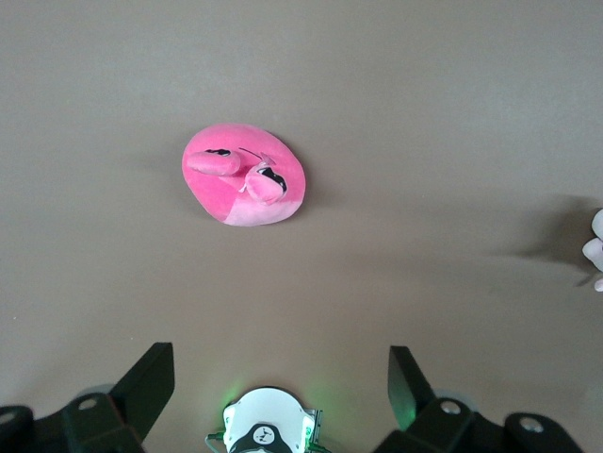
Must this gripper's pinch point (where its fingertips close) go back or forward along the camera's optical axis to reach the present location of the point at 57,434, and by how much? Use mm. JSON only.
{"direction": "back", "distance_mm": 65}

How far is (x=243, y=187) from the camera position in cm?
46.8

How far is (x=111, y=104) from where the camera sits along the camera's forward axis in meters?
0.59

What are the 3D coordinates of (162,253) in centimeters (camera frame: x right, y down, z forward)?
(-25.4, 4.1, 65.3)

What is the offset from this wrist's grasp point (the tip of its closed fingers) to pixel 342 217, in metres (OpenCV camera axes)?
(0.075, -0.084, 0.454)

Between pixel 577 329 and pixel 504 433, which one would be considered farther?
pixel 577 329

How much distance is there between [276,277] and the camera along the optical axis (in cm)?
65.3

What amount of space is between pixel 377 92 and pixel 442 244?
0.894 ft

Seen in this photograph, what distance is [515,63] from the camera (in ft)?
1.78

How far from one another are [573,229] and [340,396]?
508 mm

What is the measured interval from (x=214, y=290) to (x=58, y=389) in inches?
16.19

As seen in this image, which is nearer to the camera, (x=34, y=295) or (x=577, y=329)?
(x=577, y=329)

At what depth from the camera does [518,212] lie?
0.60 meters

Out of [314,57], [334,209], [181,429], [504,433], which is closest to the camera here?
[504,433]

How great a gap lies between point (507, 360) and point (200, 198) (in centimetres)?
61.2

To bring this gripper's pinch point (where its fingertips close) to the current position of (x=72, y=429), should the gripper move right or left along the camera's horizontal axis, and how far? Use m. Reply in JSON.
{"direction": "left", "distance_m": 0.052}

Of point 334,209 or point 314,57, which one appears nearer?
point 314,57

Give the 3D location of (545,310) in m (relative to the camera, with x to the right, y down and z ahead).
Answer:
(0.425, 0.142, 0.639)

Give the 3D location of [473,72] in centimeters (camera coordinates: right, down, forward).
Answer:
(25.6, -23.9, 54.9)

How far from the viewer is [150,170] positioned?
2.020 feet

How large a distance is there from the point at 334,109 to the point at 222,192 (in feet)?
0.76

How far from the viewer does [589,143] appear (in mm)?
565

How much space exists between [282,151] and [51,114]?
40.4 centimetres

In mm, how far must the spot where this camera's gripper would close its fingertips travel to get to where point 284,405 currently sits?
600

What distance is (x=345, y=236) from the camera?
626mm

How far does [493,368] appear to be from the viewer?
67.3 cm

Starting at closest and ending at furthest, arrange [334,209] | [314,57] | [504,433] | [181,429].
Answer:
1. [504,433]
2. [314,57]
3. [334,209]
4. [181,429]
